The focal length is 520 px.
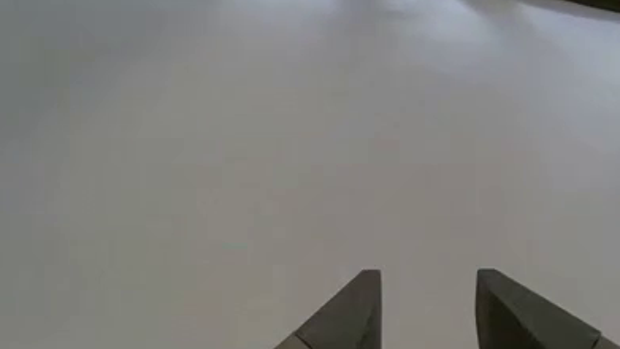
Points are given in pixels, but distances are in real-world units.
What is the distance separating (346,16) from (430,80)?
103 millimetres

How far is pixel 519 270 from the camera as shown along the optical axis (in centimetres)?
23.2

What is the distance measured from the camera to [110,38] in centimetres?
37.2

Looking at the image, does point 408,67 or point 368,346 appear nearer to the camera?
point 368,346

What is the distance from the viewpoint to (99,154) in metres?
0.282

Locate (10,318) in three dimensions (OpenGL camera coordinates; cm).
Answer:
(-11.4, -5.5, -21.0)

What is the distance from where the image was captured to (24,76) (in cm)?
33.2

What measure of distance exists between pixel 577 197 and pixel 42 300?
0.265 meters

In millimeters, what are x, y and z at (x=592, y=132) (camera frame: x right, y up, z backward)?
(186, 28, -319)

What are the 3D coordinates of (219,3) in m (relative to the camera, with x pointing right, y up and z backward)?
(-0.069, 0.133, -0.420)

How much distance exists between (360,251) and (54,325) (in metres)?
0.127

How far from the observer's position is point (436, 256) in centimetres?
23.8

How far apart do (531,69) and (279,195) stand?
0.767 feet

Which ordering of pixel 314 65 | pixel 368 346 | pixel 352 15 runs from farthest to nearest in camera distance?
pixel 352 15
pixel 314 65
pixel 368 346

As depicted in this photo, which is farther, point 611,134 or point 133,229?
point 611,134

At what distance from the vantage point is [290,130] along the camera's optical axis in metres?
0.305

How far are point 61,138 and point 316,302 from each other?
168 mm

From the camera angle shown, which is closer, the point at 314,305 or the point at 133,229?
the point at 314,305

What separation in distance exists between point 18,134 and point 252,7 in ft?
0.663

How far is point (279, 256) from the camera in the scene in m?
0.235

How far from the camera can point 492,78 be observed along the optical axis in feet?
1.190

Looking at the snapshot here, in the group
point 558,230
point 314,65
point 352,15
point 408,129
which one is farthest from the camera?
point 352,15

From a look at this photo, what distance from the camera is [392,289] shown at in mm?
223
